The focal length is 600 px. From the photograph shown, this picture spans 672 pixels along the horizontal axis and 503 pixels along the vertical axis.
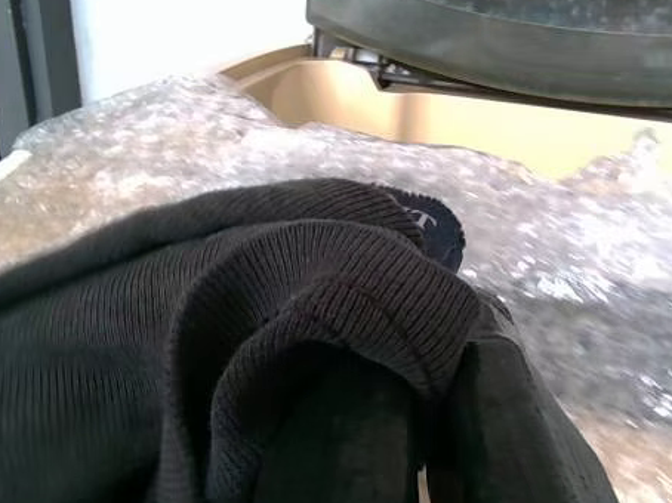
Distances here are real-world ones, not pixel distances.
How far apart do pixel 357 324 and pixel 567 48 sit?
17.37 inches

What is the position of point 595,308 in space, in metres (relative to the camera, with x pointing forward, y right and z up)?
(0.144, 0.064, -0.014)

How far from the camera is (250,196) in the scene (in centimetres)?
8.9

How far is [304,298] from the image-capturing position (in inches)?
2.61

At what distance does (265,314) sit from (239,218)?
0.76 inches

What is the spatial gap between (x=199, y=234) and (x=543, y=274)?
9.2 cm

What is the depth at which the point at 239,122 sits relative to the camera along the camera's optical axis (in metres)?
0.24

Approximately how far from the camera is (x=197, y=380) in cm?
7.3

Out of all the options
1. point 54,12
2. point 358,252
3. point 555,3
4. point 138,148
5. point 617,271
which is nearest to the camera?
point 358,252

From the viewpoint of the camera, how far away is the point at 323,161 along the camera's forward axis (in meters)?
0.21

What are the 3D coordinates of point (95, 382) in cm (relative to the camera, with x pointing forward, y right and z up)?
(8.0, -3.2, -1.7)

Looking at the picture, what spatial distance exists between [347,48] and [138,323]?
17.30 inches

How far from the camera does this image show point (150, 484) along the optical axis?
7.8cm

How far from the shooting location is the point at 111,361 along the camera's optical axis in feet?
0.26

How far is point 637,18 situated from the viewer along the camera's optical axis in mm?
424

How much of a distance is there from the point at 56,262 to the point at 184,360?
33 millimetres

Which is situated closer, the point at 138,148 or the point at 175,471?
the point at 175,471

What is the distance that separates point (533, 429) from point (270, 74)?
1.230 feet

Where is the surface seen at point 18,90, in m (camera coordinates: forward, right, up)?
(0.694, -0.355, 0.179)

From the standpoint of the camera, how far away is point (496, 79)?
459 mm

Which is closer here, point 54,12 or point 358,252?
point 358,252

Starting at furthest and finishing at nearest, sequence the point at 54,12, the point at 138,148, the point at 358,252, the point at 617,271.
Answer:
the point at 54,12 > the point at 138,148 > the point at 617,271 > the point at 358,252
